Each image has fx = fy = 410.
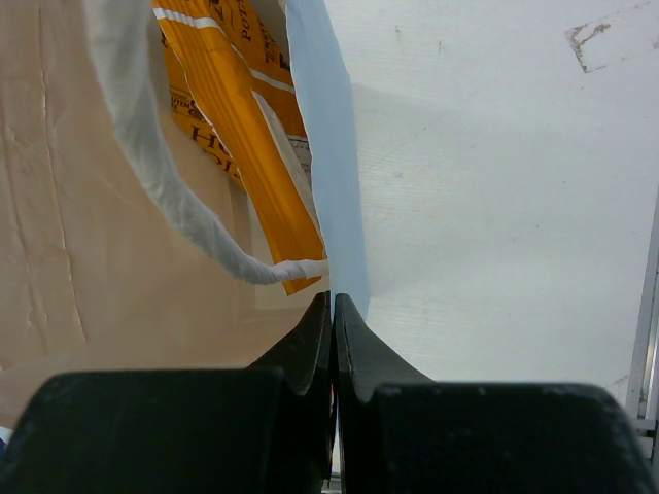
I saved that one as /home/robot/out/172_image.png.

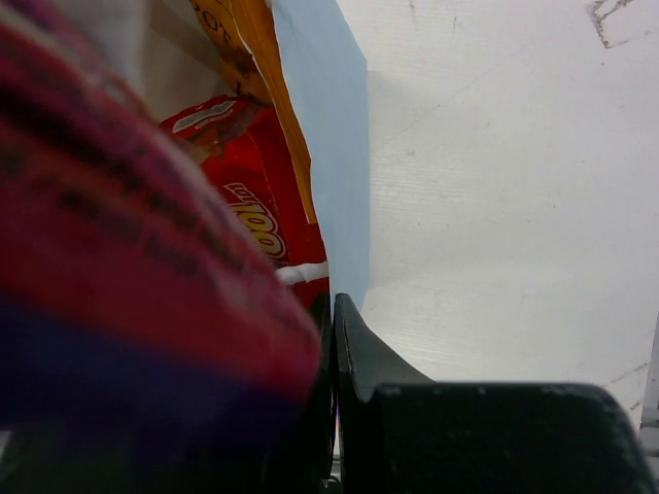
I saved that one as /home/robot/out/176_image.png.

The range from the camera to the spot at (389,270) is 38 cm.
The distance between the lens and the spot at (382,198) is 38 cm.
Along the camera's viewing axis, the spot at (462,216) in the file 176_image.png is 38 cm out.
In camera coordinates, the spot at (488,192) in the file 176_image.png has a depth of 38 cm.
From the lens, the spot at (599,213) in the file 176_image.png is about 37 cm away.
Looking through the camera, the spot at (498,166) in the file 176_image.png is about 37 cm away.
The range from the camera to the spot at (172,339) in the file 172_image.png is 37 cm.
